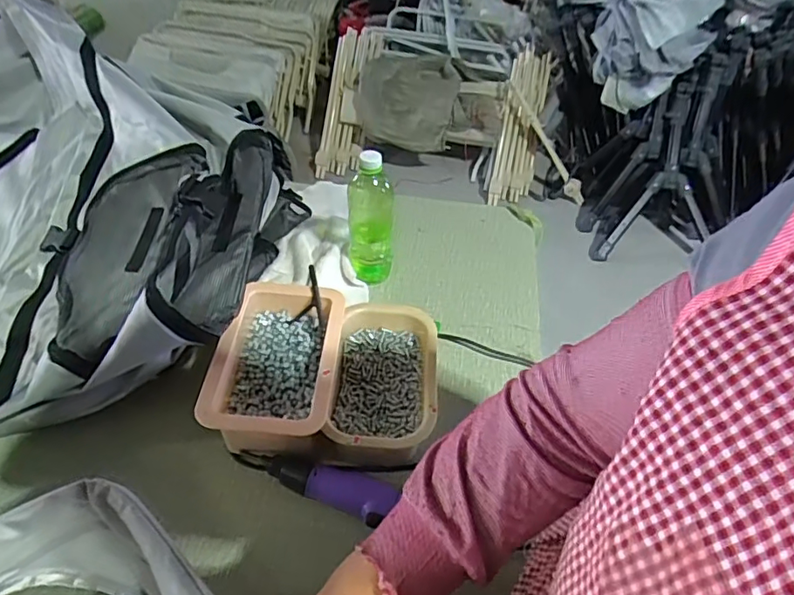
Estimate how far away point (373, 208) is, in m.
0.758
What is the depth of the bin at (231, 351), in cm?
65.4
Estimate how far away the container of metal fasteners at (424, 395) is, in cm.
65.8
